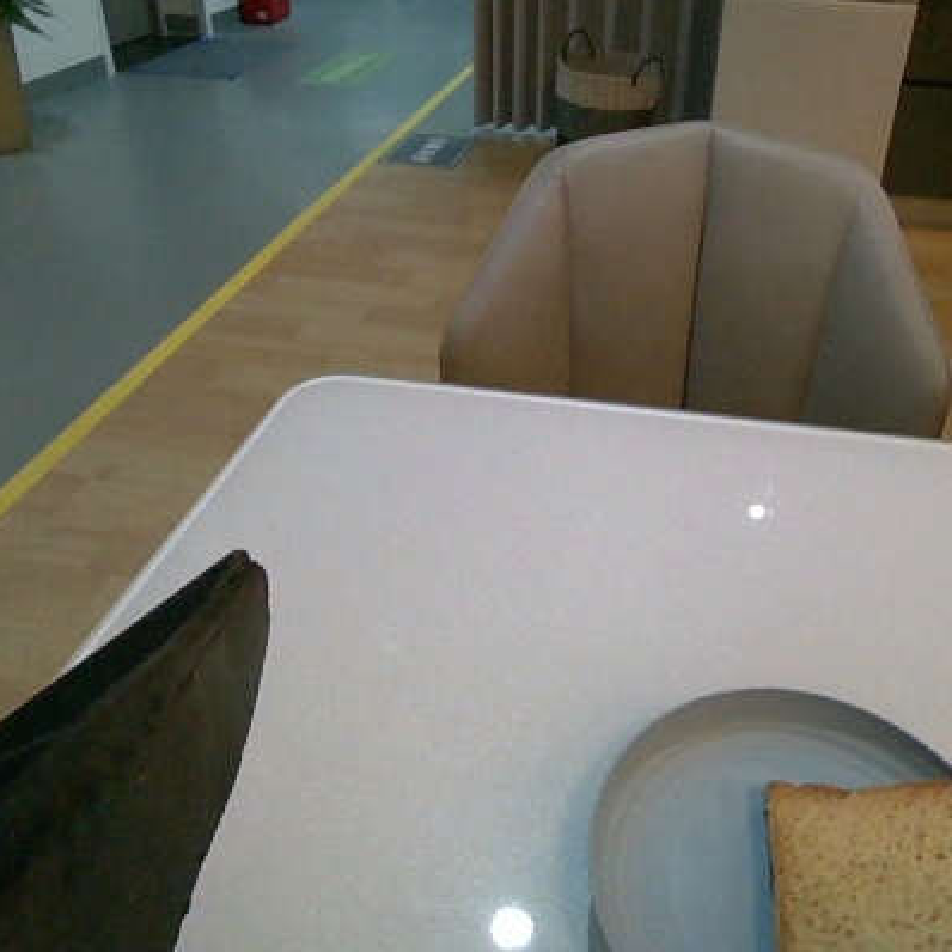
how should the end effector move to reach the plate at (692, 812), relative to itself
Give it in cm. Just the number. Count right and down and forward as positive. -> 5.3, 34.7, 22.7
